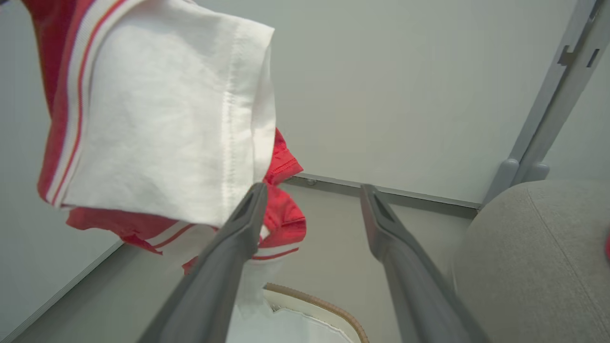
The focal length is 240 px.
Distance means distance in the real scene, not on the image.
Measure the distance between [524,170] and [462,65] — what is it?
0.986 ft

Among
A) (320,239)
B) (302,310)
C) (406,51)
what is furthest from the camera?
(320,239)

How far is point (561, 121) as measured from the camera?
472 millimetres

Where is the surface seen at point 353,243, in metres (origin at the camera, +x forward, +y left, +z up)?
(0.627, -0.132, -0.197)

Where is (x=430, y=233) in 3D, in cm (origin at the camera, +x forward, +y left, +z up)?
(63.8, -34.5, -17.4)

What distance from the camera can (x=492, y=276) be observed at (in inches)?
11.97

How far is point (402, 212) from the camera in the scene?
70.7 centimetres

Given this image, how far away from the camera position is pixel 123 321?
0.484 metres

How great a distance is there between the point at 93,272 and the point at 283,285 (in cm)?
50.6

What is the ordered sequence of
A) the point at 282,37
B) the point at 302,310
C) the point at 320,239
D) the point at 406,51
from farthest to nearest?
the point at 320,239 → the point at 282,37 → the point at 406,51 → the point at 302,310

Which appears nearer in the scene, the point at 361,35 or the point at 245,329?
the point at 245,329

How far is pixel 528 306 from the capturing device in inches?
9.28

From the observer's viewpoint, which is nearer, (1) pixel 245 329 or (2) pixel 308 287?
(1) pixel 245 329

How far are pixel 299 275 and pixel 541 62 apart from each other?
0.679m

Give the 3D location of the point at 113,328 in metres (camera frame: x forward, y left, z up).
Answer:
(0.471, 0.407, -0.337)

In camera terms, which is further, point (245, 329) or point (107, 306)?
point (107, 306)

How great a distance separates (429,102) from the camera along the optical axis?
0.542 m

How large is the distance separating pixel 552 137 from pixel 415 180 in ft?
0.997

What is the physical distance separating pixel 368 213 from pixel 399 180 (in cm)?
63.1

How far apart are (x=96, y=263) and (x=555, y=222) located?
2.801 ft

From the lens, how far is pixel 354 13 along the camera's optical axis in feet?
1.625

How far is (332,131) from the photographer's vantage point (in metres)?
0.661

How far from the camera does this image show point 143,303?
51.5cm
